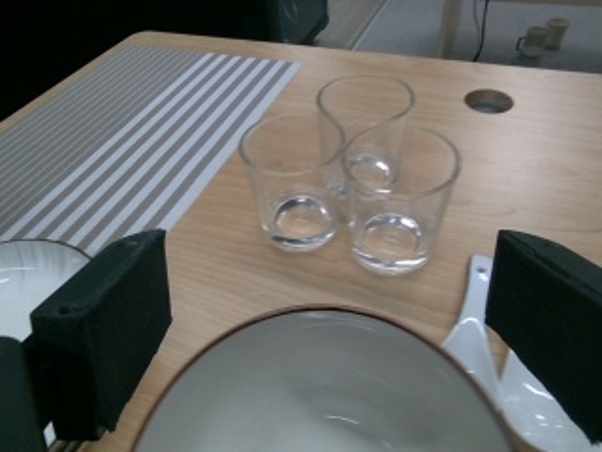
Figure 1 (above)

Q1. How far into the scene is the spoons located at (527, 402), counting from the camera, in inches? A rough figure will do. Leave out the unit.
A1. 9

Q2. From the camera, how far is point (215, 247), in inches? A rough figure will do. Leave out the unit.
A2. 13

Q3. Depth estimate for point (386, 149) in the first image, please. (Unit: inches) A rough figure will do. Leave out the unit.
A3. 12

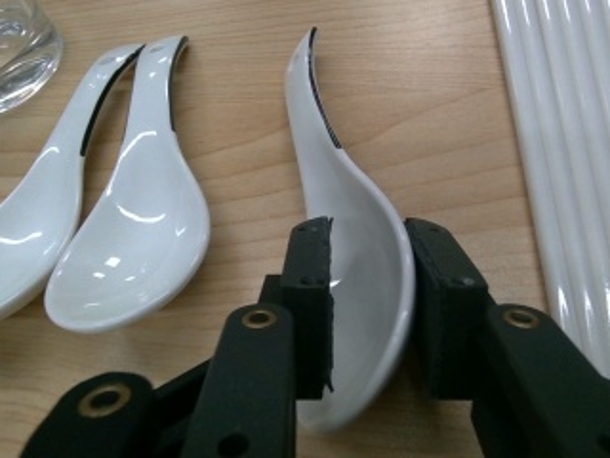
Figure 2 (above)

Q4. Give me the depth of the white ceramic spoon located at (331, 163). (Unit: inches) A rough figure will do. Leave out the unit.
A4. 4

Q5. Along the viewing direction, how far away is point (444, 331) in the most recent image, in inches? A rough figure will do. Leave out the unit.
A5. 3

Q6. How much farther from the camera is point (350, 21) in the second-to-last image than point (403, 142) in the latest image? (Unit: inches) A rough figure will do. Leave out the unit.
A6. 82

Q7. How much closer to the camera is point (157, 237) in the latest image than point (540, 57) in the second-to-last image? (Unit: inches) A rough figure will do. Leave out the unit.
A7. 67

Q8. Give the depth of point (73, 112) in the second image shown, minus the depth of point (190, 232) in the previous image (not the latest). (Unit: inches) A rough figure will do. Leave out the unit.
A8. -8

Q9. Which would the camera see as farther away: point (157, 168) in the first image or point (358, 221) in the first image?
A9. point (157, 168) in the first image

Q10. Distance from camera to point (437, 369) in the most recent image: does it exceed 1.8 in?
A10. yes

